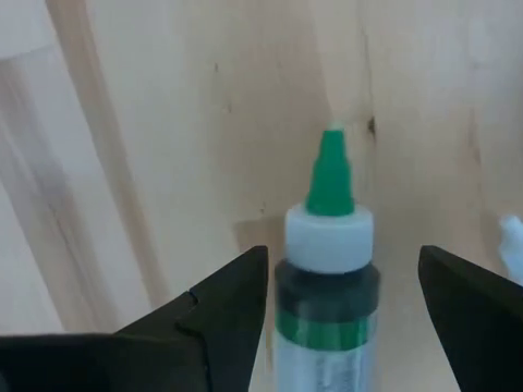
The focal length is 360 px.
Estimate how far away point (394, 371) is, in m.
0.14
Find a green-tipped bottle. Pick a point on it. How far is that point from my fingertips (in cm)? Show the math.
Where the fingertips would meet: pixel (345, 258), depth ≈ 10.9 cm
Green-tipped bottle: pixel (327, 276), depth ≈ 10.3 cm
Forward = object depth − fingertip depth = 10.3 − 10.9 = -0.6 cm
Right of the fingertips ≈ -0.6 cm
Down from the fingertips ≈ 0.4 cm
Distance = √(forward² + right² + down²) = √((-0.6)² + (-0.6)² + 0.4²) = 0.9 cm
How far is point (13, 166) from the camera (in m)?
0.14
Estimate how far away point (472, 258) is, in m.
0.13
